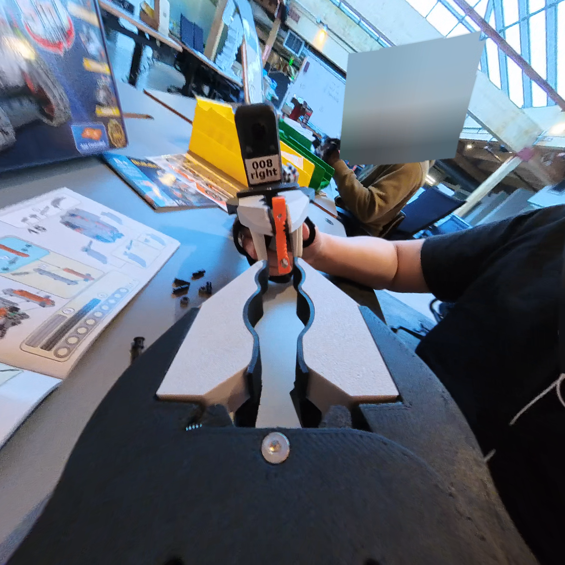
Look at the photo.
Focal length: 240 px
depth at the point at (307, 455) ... 49 millimeters
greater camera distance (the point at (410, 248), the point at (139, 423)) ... the point at (410, 248)
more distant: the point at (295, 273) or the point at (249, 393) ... the point at (295, 273)
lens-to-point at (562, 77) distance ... 4356 millimeters
